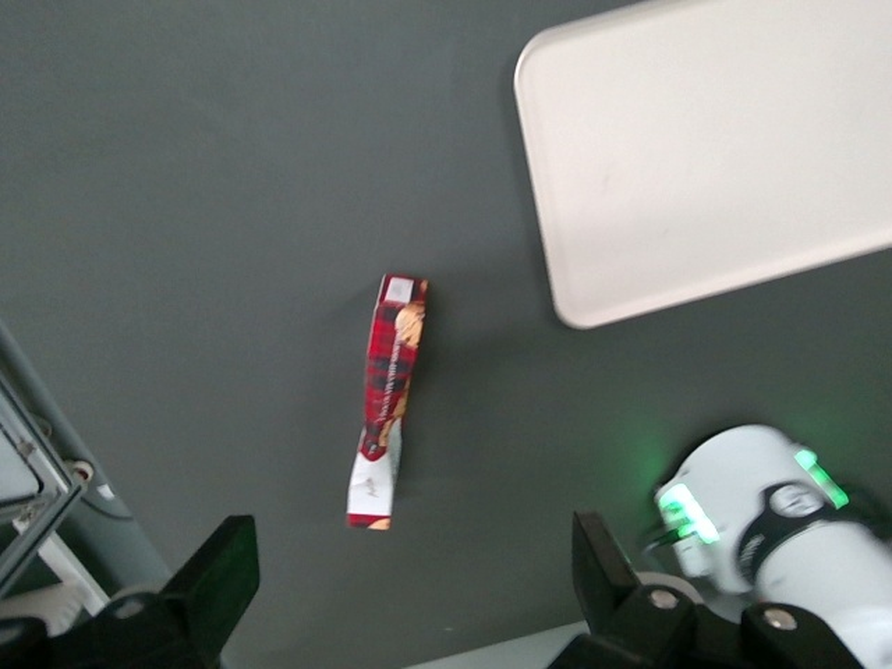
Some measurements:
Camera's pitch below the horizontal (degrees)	67
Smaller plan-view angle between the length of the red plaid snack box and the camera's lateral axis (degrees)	79
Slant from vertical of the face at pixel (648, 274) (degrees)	89
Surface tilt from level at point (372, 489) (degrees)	8
